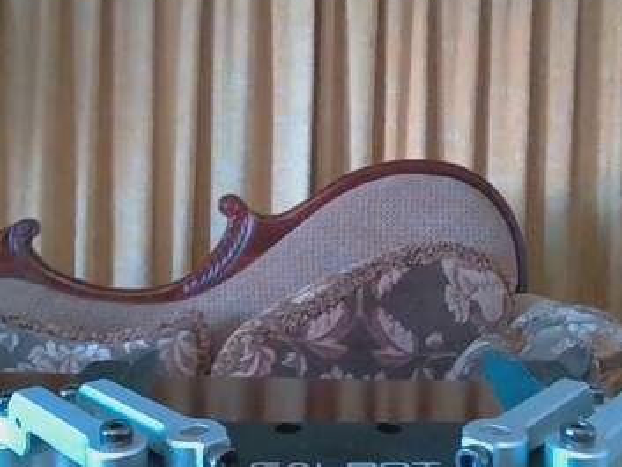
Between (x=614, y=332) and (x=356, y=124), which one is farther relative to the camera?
(x=356, y=124)

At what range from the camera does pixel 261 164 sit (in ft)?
7.862

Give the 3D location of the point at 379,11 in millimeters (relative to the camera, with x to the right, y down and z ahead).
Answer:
(245, -790, 2422)

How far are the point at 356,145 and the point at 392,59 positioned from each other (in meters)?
0.335

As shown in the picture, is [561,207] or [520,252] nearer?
[520,252]

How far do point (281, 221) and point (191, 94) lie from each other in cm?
71.6

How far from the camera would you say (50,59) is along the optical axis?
232.9cm

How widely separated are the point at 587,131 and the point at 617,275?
529mm

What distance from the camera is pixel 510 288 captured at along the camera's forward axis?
5.543ft

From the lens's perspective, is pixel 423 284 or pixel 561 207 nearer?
pixel 423 284

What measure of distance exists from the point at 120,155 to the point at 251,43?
59.7 centimetres

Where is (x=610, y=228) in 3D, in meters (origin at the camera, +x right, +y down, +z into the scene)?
(1.072, -0.022, 2.497)

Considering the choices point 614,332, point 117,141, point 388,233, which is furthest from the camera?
point 117,141

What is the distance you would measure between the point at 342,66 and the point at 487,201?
2.683 feet

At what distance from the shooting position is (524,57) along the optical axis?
245.1 cm

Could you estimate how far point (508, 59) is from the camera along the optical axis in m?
2.457

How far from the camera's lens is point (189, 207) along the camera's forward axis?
7.828ft

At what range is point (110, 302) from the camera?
1.825 metres

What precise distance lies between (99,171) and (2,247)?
605mm

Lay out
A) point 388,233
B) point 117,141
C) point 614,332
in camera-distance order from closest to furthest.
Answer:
1. point 614,332
2. point 388,233
3. point 117,141

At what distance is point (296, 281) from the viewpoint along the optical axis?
1818 mm

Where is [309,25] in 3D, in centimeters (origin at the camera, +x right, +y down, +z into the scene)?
(-0.5, -71.5, 233.6)

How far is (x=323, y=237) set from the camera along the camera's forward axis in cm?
185.5
